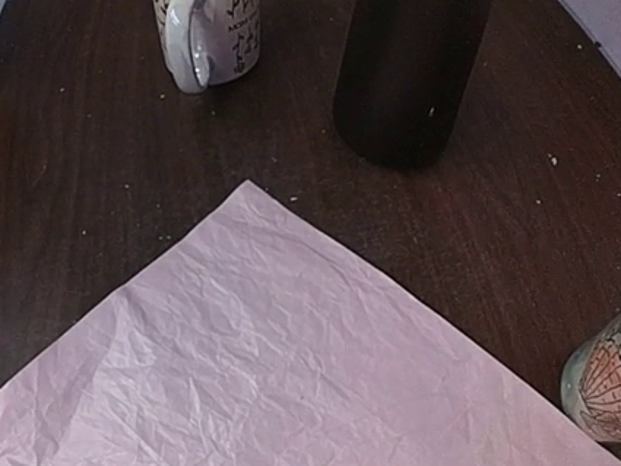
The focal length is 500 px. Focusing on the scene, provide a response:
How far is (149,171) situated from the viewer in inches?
14.28

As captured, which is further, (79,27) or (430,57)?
(79,27)

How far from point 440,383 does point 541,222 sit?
0.162 metres

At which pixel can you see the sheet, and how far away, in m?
(275, 383), 0.286 m

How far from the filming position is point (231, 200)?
1.160ft

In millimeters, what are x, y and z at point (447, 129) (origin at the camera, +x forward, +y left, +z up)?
(360, -104, 78)

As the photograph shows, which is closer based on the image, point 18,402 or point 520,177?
point 18,402

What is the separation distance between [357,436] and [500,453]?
9.4cm

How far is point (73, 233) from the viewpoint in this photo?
331 mm

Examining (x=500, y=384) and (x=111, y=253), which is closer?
(x=500, y=384)

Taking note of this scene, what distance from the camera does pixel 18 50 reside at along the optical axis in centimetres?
43.6

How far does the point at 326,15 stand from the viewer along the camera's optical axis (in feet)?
1.583

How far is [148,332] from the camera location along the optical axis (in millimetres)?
291

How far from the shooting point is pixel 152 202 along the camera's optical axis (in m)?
0.349

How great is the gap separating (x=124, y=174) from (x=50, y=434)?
0.655 feet

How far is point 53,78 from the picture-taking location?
16.29 inches

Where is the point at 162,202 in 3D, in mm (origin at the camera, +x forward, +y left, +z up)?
(349, 107, 23)

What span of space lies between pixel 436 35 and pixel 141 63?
280mm
